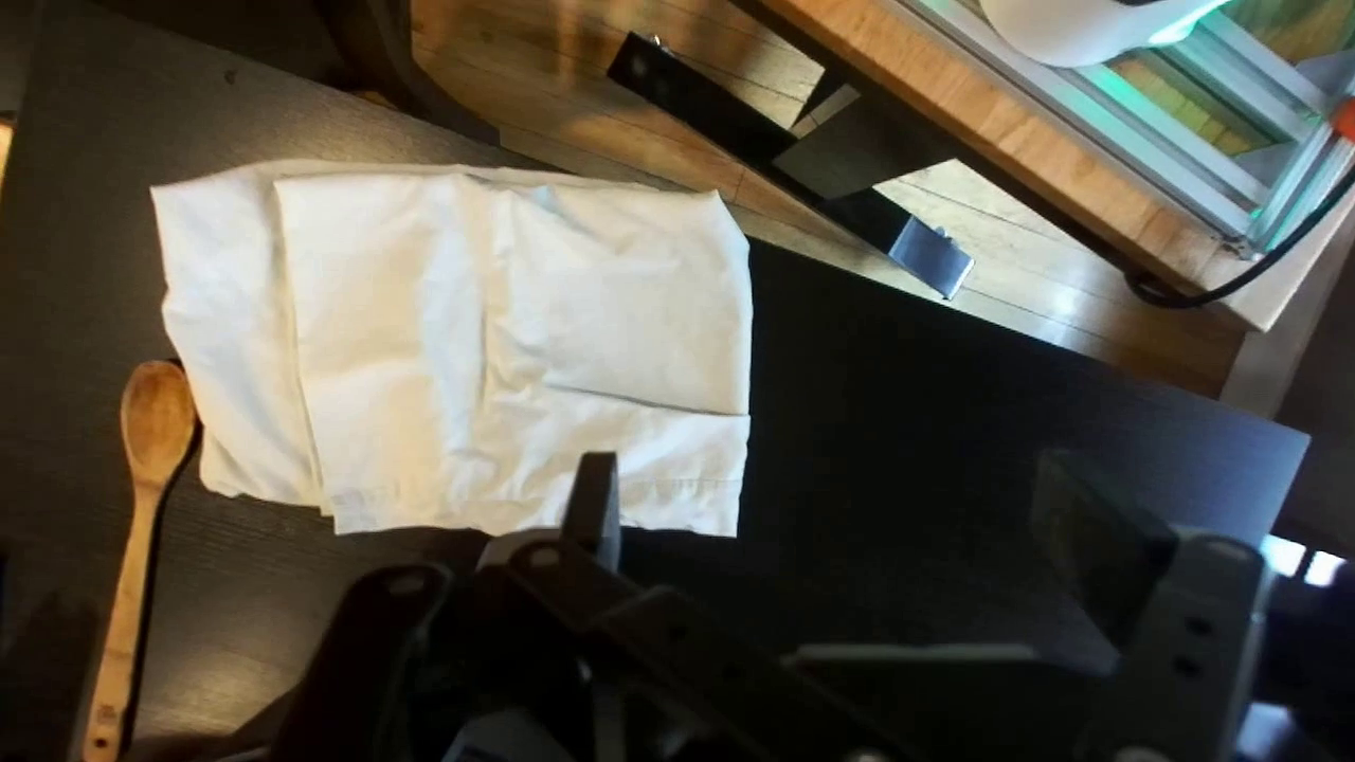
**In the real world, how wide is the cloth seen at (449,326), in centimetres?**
~24.3 centimetres

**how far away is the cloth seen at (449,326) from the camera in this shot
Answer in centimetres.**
~51.9 centimetres

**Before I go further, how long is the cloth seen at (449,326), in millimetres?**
~373 millimetres

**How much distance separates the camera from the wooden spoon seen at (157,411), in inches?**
~20.8 inches

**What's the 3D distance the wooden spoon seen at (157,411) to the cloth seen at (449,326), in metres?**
~0.210 metres

